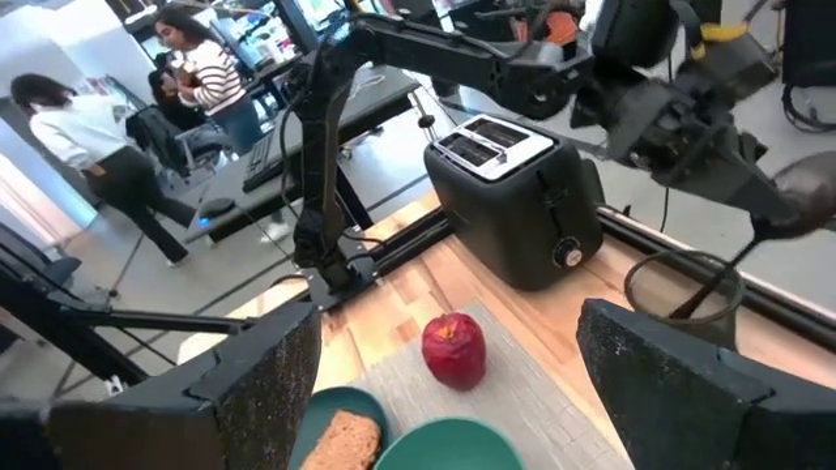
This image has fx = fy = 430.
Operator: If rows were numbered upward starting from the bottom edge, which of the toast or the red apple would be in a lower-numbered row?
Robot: the toast
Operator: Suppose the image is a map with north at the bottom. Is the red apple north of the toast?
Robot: no
